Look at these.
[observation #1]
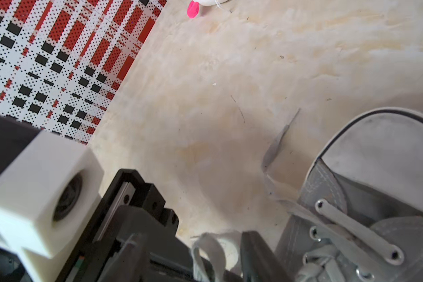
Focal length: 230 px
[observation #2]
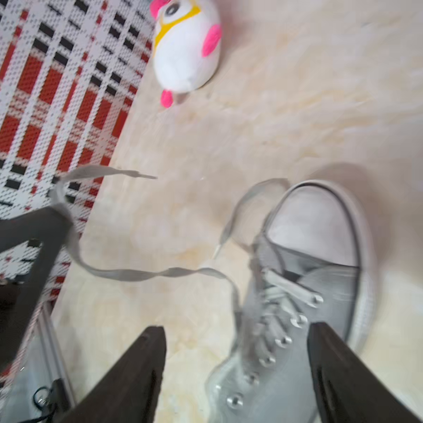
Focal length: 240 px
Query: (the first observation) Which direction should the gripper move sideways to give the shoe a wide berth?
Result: Left
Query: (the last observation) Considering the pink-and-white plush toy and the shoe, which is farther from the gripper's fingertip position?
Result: The pink-and-white plush toy
